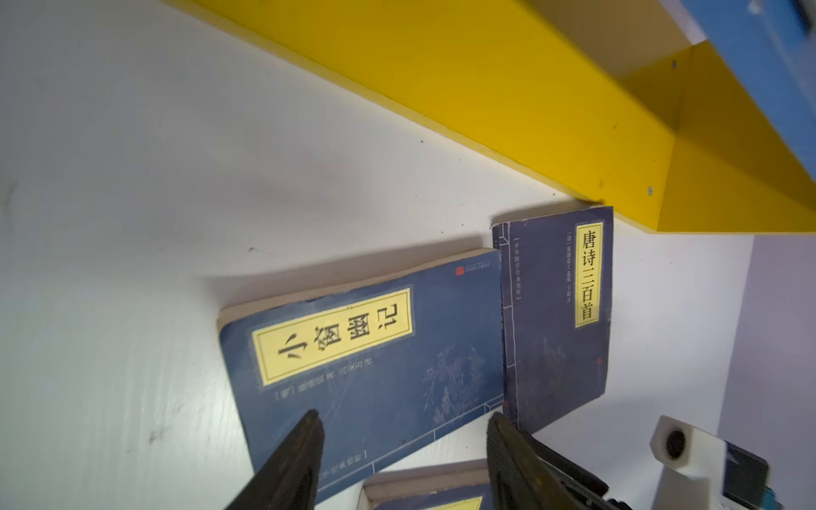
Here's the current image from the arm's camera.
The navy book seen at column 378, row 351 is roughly 12 centimeters across.
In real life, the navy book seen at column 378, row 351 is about 18 centimeters long.
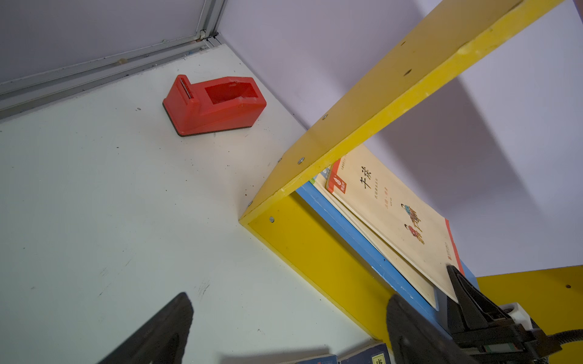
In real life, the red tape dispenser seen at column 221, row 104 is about 16 centimeters long.
